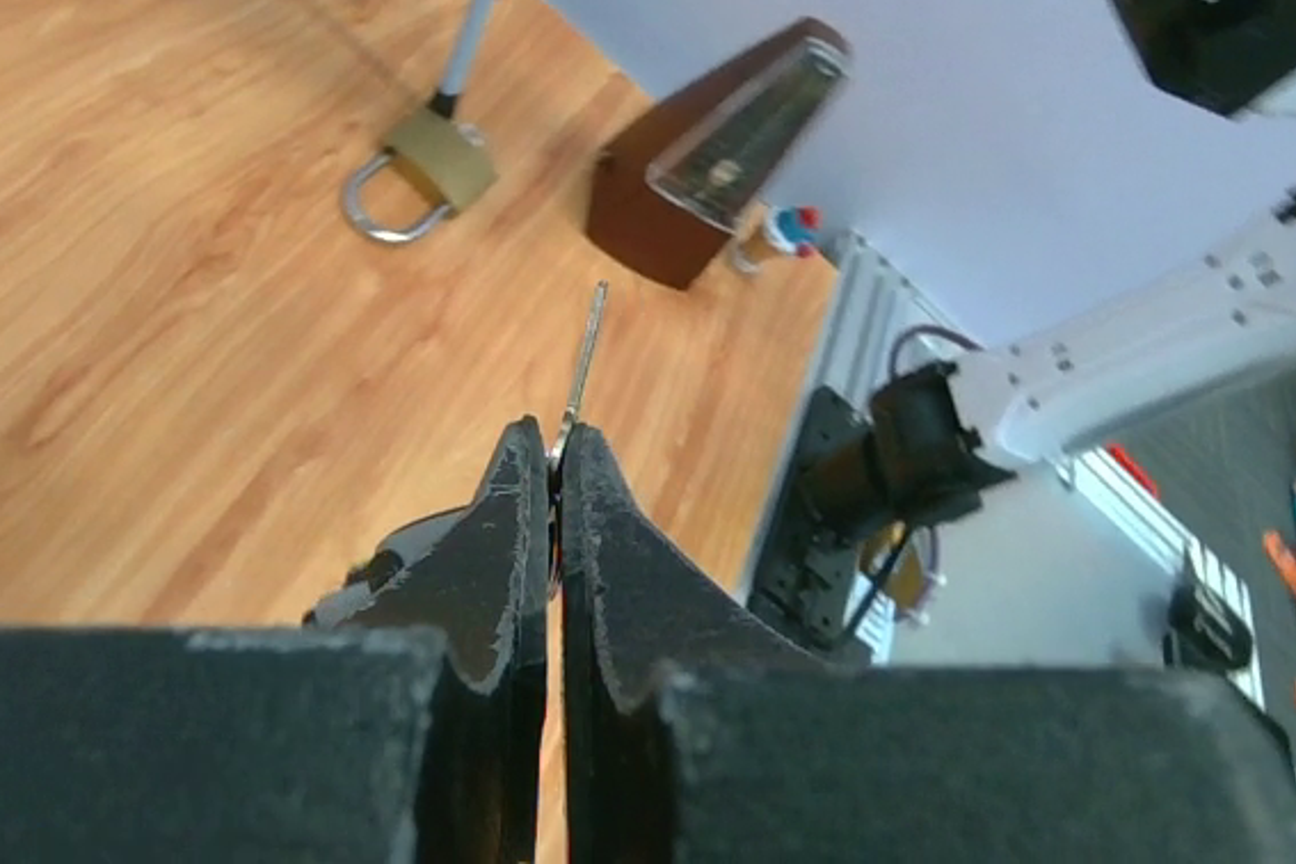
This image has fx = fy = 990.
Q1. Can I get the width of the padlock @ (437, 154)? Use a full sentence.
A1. For the padlock @ (437, 154), the width is 0.064 metres.

